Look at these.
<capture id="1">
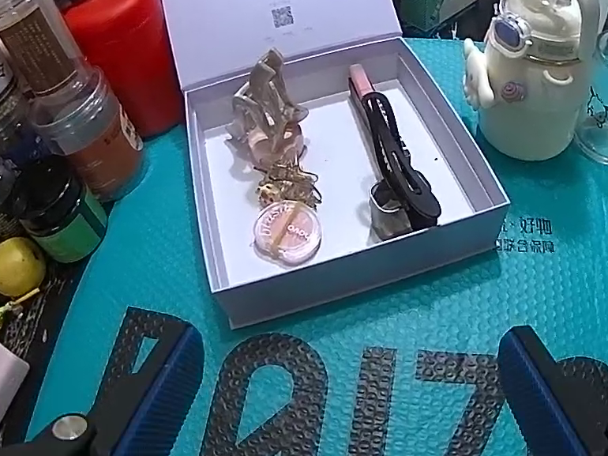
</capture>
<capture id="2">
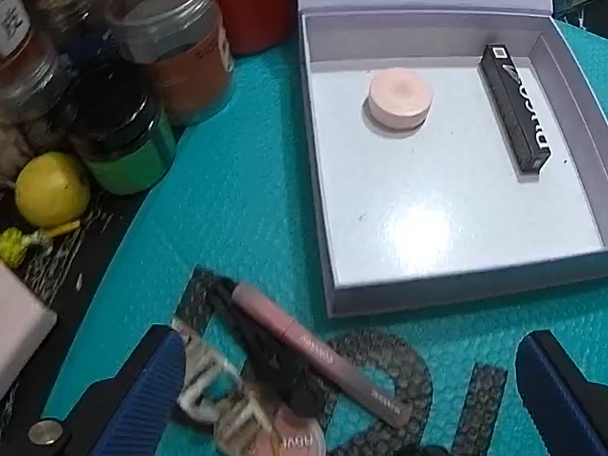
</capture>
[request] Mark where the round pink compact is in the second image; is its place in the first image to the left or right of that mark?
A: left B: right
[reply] A
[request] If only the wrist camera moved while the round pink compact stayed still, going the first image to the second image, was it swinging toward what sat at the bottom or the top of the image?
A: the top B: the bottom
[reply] B
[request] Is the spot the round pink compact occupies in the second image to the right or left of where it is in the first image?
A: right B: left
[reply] A
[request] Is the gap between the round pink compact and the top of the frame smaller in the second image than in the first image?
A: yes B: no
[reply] A
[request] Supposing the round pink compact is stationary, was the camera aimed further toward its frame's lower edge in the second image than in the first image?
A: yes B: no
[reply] A
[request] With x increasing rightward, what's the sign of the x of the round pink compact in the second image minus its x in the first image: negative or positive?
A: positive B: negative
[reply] A
